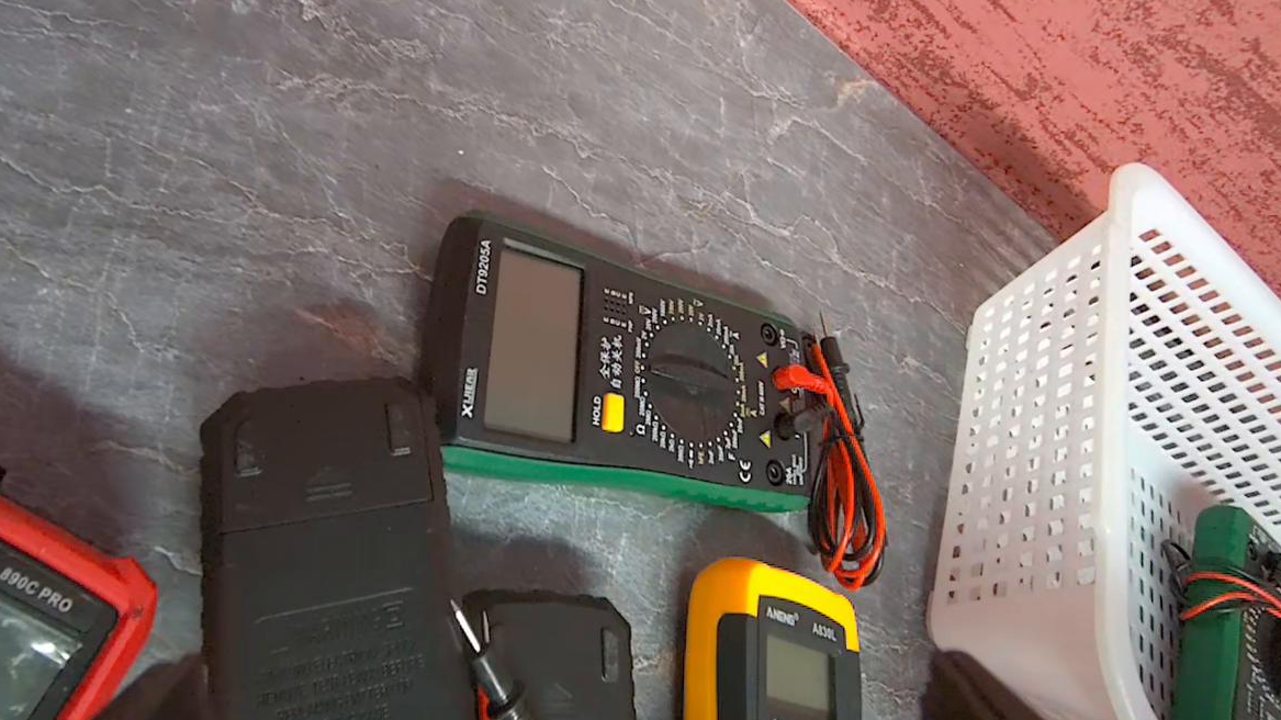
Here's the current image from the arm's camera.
Along the viewing direction, how far away is the yellow-and-black plastic multimeter at pixel (x=775, y=629)?
Answer:
About 26.5 cm
What's the green-edged multimeter at pixel (x=599, y=378)'s width?
Answer:
About 7.9 cm
Give an estimate of the distance between the yellow-and-black plastic multimeter at pixel (x=775, y=629) and the green-edged multimeter at pixel (x=599, y=378).
Answer:
About 10.4 cm
Depth estimate for the green-edged multimeter at pixel (x=599, y=378), please.
Answer:
About 27.2 cm
